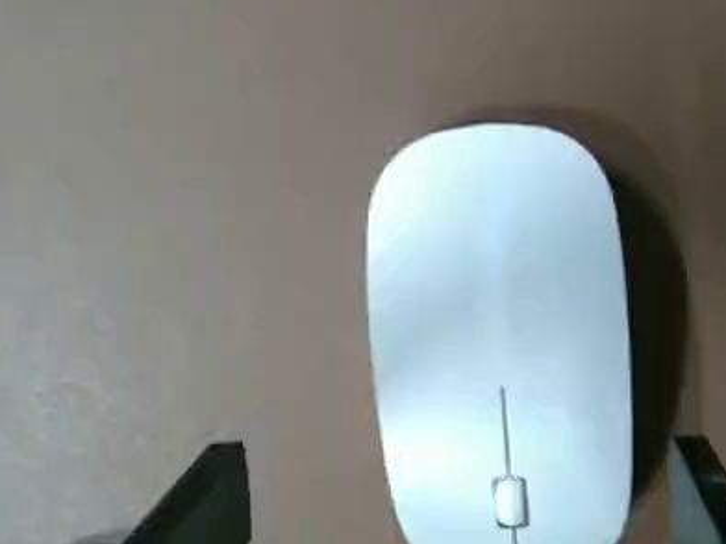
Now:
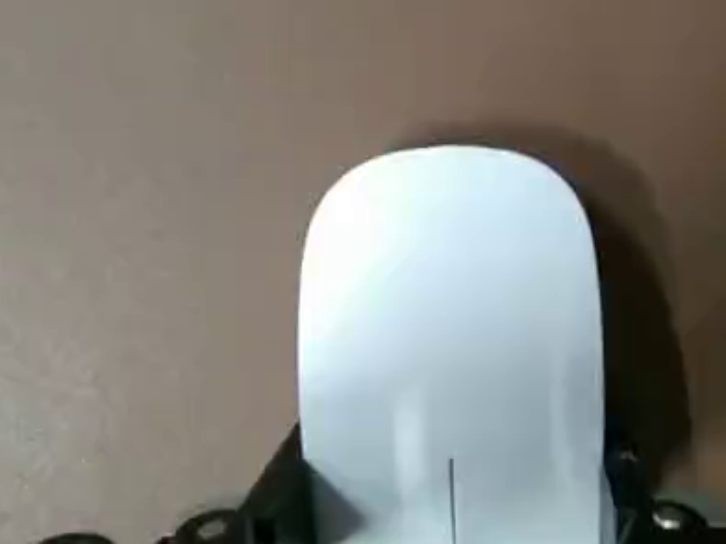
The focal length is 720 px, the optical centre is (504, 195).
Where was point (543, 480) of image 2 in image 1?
[583, 393]
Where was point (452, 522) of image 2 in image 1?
[509, 433]
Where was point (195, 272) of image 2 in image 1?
[274, 240]
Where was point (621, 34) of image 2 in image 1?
[627, 13]
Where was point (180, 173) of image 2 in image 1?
[257, 156]
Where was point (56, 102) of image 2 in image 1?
[148, 102]
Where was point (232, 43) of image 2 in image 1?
[294, 42]
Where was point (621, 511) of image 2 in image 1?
on the gripper
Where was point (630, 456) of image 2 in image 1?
on the gripper
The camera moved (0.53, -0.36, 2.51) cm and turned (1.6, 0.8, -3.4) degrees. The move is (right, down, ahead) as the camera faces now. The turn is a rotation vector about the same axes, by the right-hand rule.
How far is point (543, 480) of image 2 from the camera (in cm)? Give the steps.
Match in image 1: (583, 393)
Lens distortion: small
Without the rotation = (583, 393) rotated by (-1.6, -0.8, 3.4) degrees = (561, 419)
Disparity in y = 419 - 480 = -61 px
Pixels from centre = 419 - 195 = 224 px
Depth = (focal length * move down - pixels from centre * move ahead) / disparity = (720 * (-0.36) - 224 * 2.51) / (-61) = (-259.2 - 562.24) / (-61) = -821.44 / (-61) = 13.5 cm
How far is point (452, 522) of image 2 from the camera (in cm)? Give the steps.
Match in image 1: (509, 433)
Lens distortion: small
Without the rotation = (509, 433) rotated by (-1.6, -0.8, 3.4) degrees = (484, 455)
Disparity in y = 455 - 522 = -67 px
Pixels from centre = 455 - 195 = 260 px
Depth = (focal length * move down - pixels from centre * move ahead) / disparity = (720 * (-0.36) - 260 * 2.51) / (-67) = (-259.2 - 652.6) / (-67) = -911.8 / (-67) = 13.6 cm
